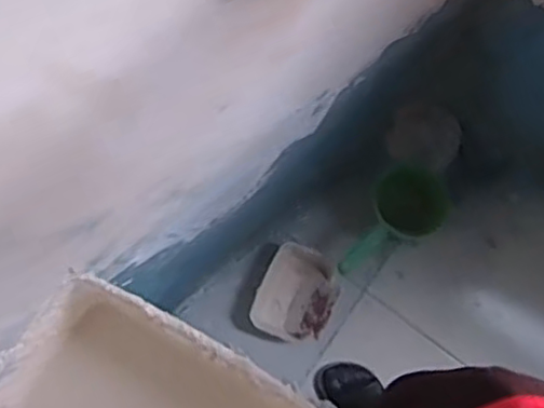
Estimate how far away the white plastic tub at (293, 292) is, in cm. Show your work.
Opposite edges: (315, 250), (273, 338)
Actual size ≈ 19.1 cm
Apparent size = √((315 - 273)² + (338 - 250)²) = 98 px
Focal length ≈ 690 px
Distance = focal length · actual size / apparent size = 690 · 19.1 / 98 = 134.5 cm
